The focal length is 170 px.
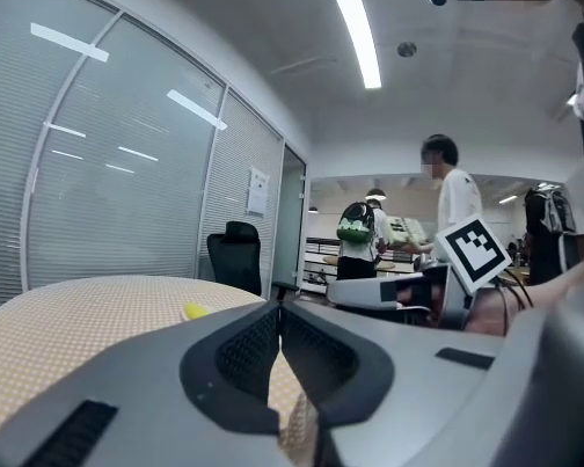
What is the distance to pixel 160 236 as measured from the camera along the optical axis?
3.058ft

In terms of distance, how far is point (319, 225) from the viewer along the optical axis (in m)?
3.86

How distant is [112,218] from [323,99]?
3.31m

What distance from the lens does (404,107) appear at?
220.7 cm

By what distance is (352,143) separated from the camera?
2.68m

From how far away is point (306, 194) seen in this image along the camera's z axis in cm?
297.0

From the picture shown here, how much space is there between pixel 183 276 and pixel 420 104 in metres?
3.82

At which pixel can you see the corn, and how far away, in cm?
[196,312], 49.5 cm

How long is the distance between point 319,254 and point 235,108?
2.91 m

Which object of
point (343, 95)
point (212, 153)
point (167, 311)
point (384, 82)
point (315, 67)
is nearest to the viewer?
point (167, 311)

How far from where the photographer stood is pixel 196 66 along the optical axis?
905 mm

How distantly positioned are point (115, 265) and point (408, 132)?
3676 millimetres

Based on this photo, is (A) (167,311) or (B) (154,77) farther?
(B) (154,77)

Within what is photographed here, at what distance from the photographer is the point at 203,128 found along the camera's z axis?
1101 millimetres

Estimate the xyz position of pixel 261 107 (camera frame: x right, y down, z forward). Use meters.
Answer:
(-0.322, -1.430, 1.671)

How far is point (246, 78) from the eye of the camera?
1.40m

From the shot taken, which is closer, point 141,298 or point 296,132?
point 141,298

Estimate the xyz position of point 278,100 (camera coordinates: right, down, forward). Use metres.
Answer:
(-0.142, -1.774, 1.956)
